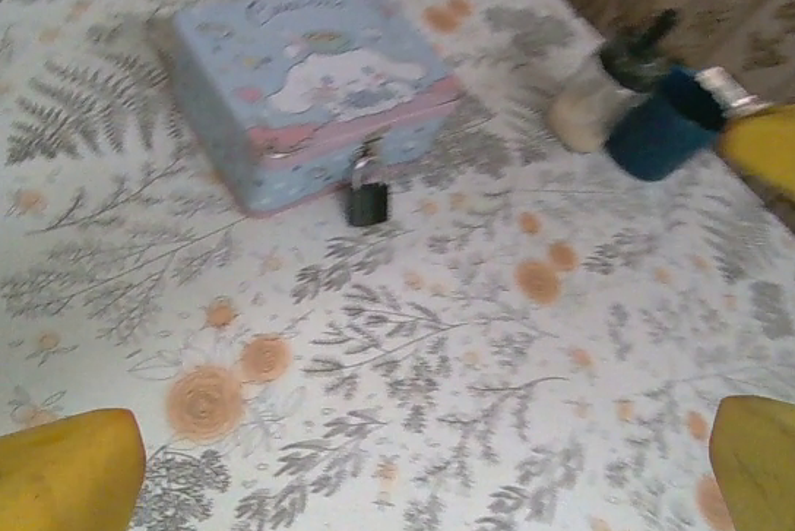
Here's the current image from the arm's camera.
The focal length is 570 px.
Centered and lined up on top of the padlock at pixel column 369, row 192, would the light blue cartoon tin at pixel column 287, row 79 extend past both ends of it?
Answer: yes
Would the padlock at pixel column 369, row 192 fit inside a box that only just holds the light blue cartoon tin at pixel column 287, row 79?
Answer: yes
